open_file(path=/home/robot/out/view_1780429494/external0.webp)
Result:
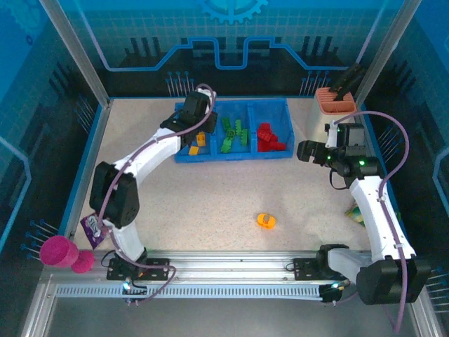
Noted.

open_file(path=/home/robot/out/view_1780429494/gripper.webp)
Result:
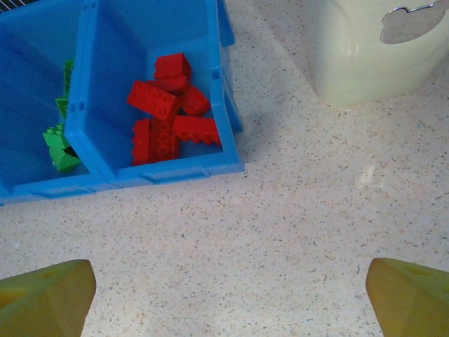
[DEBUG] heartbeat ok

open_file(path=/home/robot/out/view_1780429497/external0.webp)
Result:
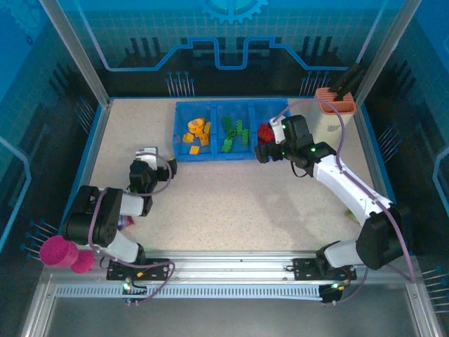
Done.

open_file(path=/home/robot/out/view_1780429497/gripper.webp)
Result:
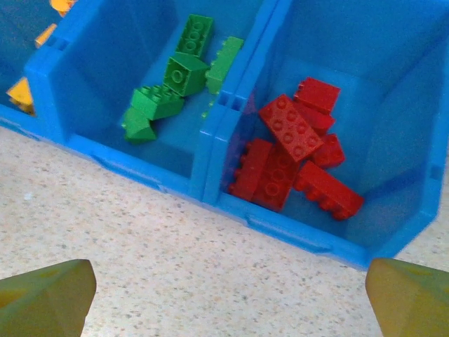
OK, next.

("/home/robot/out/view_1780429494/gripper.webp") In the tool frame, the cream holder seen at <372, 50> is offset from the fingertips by 12.2 centimeters right, 6.2 centimeters up and 18.4 centimeters forward.
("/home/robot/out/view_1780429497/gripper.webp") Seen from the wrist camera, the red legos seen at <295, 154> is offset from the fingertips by 6.3 centimeters right.
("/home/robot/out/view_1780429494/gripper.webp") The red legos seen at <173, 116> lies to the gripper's left.
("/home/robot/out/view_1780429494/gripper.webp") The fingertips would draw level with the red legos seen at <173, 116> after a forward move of 26.2 centimeters.
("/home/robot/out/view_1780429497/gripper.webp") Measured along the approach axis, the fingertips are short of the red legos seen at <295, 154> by 16.9 centimeters.
